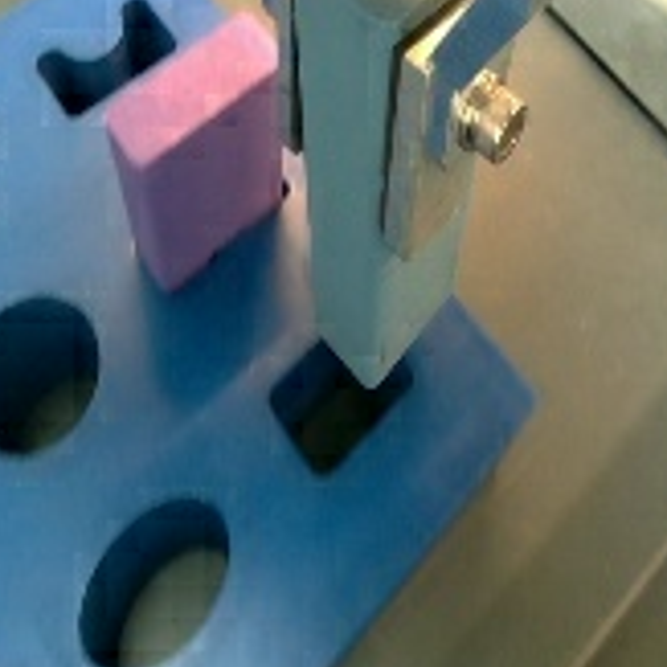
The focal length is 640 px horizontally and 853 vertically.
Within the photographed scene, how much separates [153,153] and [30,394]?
0.353 feet

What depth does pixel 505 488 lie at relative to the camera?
25.4 centimetres

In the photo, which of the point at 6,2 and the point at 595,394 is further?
the point at 6,2

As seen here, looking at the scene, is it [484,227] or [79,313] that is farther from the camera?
[484,227]

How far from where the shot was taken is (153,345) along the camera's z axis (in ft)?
0.69

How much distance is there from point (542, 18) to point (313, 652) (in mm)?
291

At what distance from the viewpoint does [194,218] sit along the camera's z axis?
20.2 centimetres

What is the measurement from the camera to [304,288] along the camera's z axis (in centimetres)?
22.1

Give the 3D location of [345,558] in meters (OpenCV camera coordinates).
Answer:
(0.004, 0.049, 0.190)

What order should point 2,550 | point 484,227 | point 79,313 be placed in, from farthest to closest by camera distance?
point 484,227
point 79,313
point 2,550

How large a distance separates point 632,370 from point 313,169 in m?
0.18

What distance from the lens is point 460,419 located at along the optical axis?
0.685ft

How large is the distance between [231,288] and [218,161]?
0.04 meters

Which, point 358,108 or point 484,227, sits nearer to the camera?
point 358,108

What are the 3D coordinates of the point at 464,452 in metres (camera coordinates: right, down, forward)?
(0.041, 0.028, 0.205)

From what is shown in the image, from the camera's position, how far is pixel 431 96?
0.388 ft

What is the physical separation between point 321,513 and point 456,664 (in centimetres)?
7.5

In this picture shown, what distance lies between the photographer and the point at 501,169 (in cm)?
31.2

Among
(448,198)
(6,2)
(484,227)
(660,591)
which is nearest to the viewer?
(448,198)

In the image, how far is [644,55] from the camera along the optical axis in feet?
1.08

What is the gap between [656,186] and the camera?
31.6 centimetres

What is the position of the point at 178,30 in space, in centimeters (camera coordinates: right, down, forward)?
(-6.5, -9.5, 26.1)

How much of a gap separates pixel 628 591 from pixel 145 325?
0.624ft
